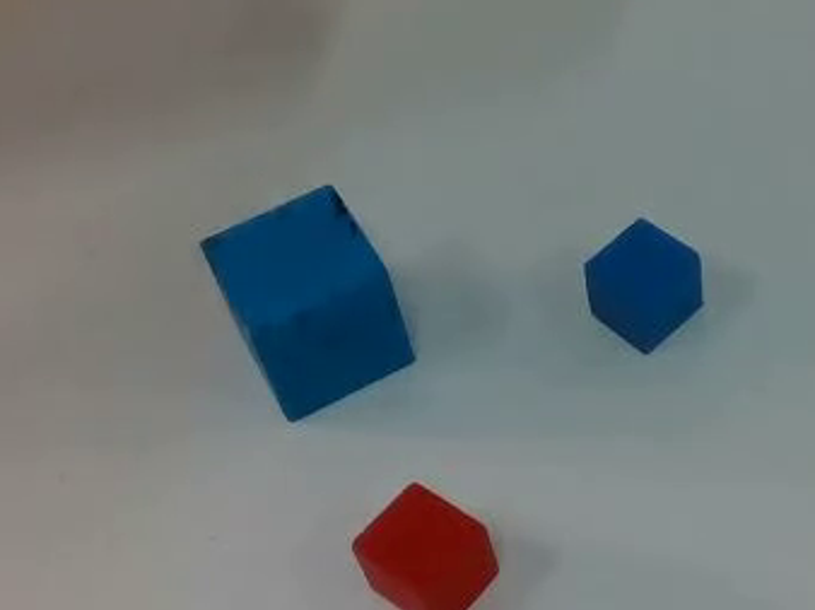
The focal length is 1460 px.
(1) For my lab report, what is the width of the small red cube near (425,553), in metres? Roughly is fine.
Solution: 0.04 metres.
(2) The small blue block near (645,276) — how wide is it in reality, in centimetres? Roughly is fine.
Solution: 4 centimetres.
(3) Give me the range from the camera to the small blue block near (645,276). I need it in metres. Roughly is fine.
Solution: 0.49 metres.
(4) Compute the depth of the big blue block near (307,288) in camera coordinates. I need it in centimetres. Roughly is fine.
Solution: 47 centimetres.
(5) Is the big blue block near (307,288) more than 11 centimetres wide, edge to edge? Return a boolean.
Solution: False
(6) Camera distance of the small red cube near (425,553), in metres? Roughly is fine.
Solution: 0.43 metres.
